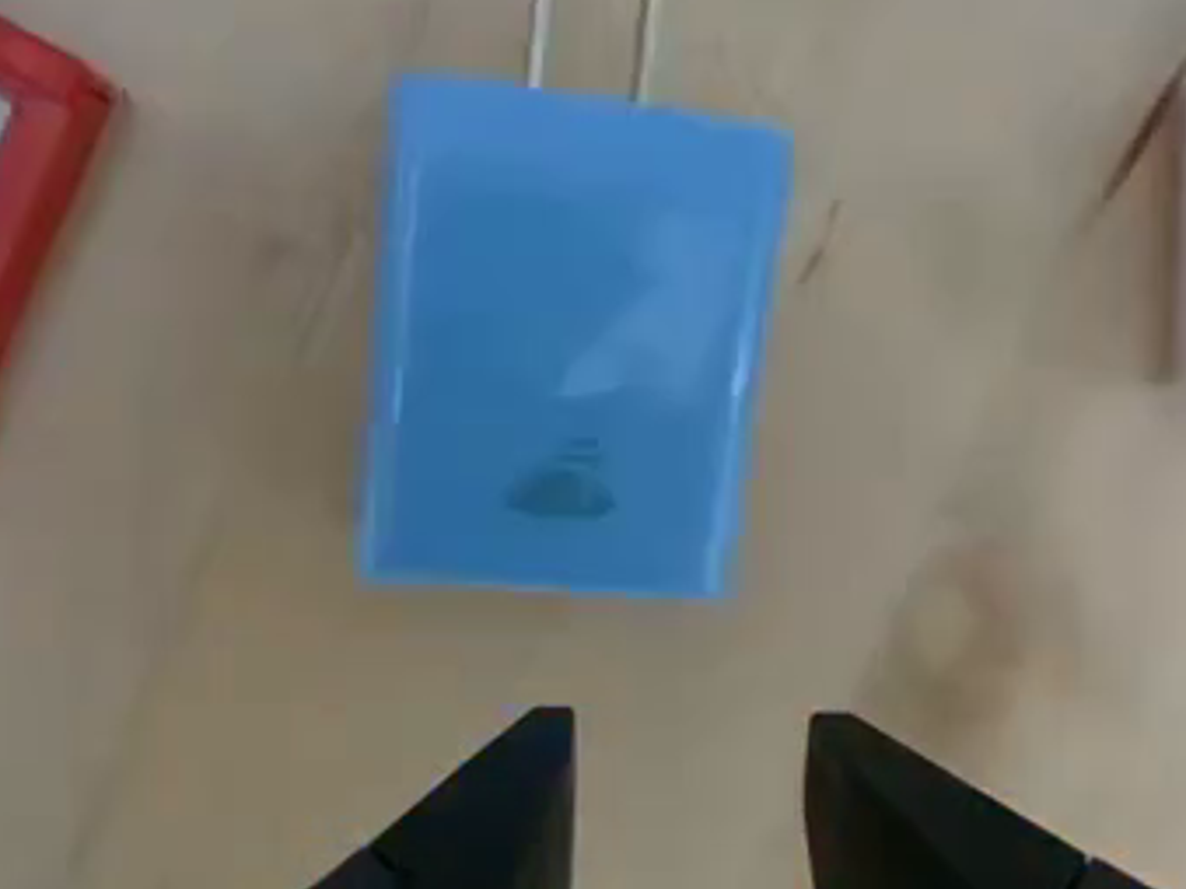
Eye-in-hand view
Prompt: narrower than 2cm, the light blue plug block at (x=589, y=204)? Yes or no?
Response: no

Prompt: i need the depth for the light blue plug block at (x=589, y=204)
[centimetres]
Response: 12.2cm

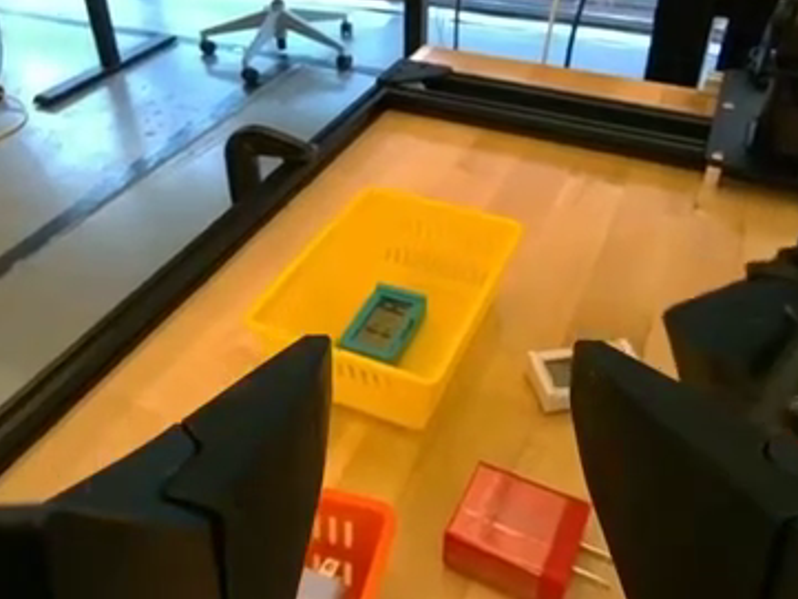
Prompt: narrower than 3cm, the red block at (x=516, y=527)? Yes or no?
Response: no

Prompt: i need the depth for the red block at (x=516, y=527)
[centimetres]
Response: 31.7cm

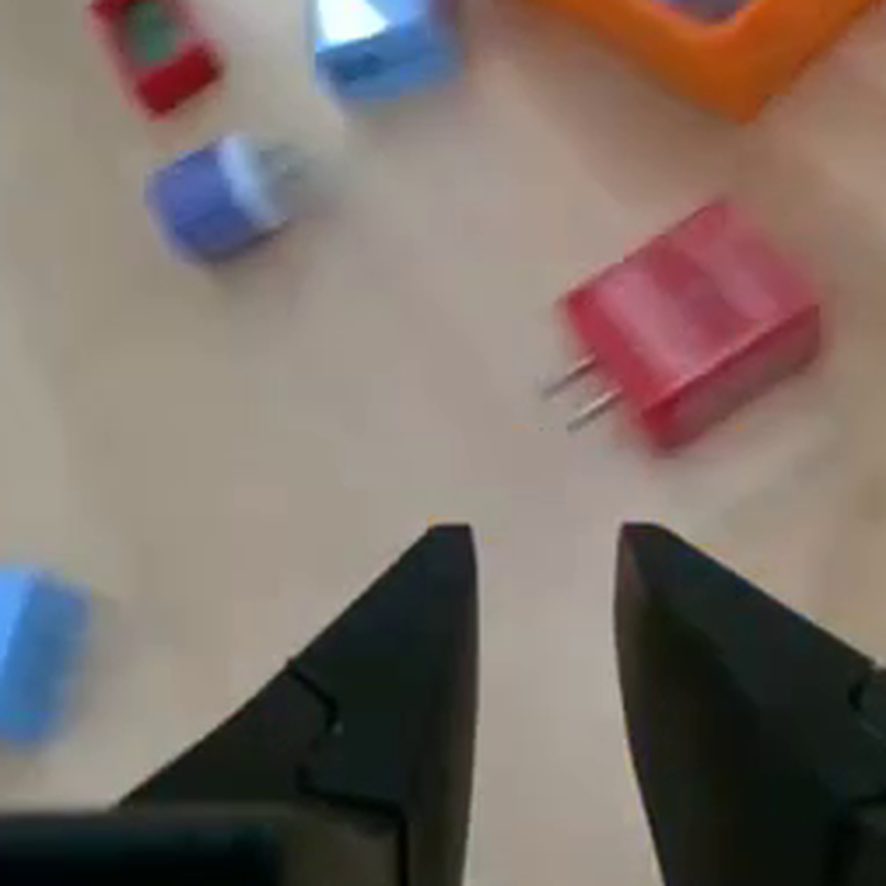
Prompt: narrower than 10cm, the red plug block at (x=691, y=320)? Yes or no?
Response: yes

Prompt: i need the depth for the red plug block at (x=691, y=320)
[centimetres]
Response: 29.6cm

